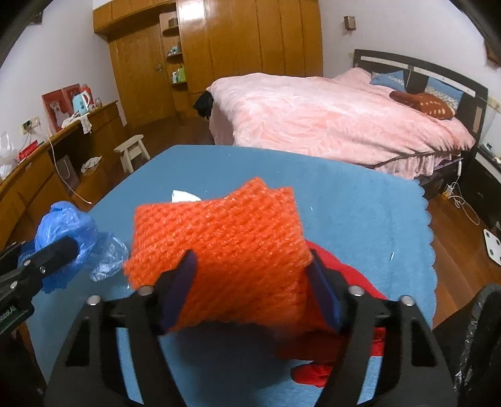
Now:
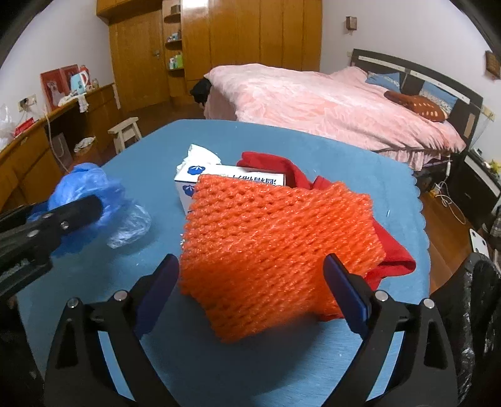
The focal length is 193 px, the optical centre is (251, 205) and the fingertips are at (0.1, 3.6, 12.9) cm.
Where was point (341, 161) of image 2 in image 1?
[344, 189]
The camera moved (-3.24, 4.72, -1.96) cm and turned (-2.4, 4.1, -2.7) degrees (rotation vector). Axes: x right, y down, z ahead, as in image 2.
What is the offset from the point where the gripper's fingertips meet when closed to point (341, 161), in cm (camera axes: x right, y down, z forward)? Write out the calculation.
In image 1: (344, 189)
Lens distortion: too large to triangulate
Depth ≈ 30.0 cm
Right of the camera ≈ 15.5 cm
Down from the camera ≈ -7.6 cm
Offset = (right, down, depth) - fingertips = (15.5, -7.6, 30.0) - (0.1, 3.6, 12.9) = (15.4, -11.2, 17.1) cm
Would the fingertips close on that exact spot? no
